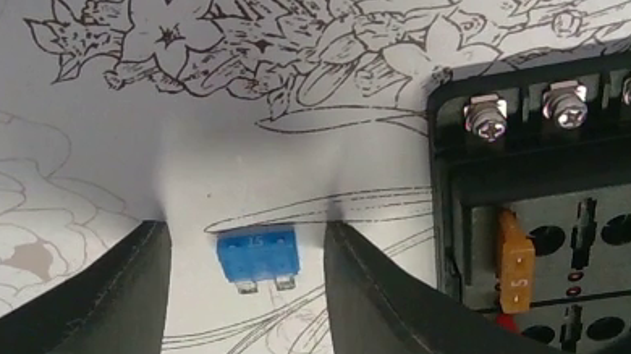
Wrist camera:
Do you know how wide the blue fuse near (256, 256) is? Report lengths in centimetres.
I'd put it at 2.0cm.
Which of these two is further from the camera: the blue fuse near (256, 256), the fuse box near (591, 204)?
Farther: the blue fuse
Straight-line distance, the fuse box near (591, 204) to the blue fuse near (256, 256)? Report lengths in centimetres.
About 7.3cm.
